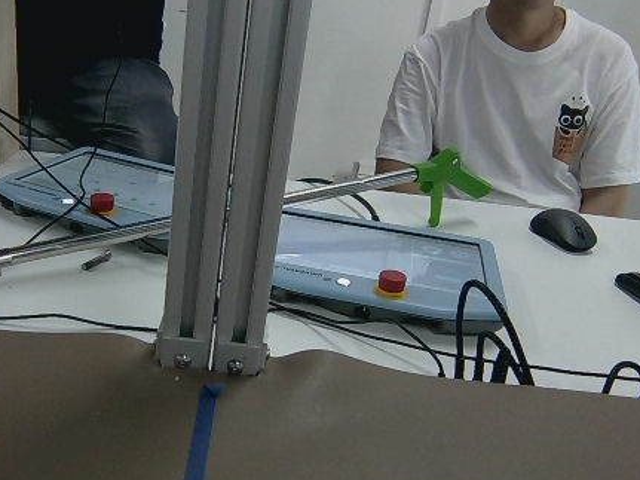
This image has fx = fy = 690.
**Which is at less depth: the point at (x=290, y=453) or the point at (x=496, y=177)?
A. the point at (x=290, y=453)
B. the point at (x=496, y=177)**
A

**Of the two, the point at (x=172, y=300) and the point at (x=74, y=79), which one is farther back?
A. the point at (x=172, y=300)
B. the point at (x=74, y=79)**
B

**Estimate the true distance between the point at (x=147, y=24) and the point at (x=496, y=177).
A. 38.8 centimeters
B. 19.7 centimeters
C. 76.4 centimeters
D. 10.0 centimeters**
C

